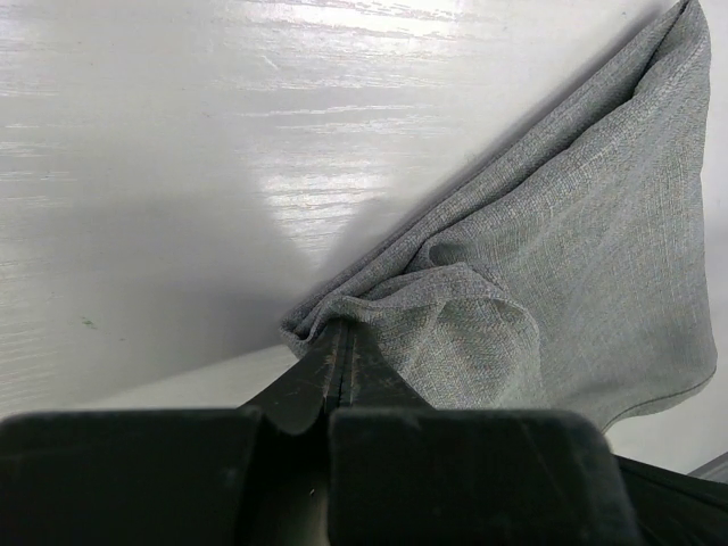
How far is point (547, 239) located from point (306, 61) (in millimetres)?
115

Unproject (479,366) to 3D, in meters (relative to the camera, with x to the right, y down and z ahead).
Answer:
(0.045, 0.035, 0.179)

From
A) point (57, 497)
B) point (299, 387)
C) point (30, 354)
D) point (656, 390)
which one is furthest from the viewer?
point (656, 390)

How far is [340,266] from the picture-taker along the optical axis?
0.14 m

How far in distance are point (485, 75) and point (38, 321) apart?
0.444 ft

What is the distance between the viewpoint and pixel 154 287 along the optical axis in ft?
0.38

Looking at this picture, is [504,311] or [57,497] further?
[504,311]

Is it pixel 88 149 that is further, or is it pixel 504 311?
pixel 504 311

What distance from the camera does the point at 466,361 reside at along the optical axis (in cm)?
17.6

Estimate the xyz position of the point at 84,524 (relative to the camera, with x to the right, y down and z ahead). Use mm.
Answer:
(-19, 16, 29)

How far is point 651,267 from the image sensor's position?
221mm

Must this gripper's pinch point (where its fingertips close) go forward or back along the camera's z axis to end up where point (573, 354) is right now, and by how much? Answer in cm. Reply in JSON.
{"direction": "forward", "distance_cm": 8.4}

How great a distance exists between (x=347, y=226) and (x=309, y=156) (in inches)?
0.98

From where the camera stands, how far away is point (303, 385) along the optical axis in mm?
90

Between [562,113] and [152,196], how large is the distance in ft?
0.42

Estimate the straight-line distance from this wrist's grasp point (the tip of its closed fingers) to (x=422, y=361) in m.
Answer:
0.04

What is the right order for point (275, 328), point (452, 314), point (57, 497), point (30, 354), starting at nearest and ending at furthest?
point (57, 497), point (30, 354), point (275, 328), point (452, 314)

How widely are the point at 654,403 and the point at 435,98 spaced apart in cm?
27.6

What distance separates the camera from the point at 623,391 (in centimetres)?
27.8

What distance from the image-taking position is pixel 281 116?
0.11m

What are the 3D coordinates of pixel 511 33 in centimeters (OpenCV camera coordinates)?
(4.1, -7.0, 12.6)

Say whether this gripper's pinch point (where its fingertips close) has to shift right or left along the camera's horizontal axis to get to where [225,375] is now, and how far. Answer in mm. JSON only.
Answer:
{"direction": "left", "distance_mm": 39}

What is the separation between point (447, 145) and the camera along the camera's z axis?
0.442ft

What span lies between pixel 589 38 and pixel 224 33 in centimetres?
11.2

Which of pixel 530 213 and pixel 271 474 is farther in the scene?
pixel 530 213

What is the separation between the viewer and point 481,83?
5.10 inches

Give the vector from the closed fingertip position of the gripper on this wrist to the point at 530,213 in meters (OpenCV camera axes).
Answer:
(0.063, -0.039, 0.007)
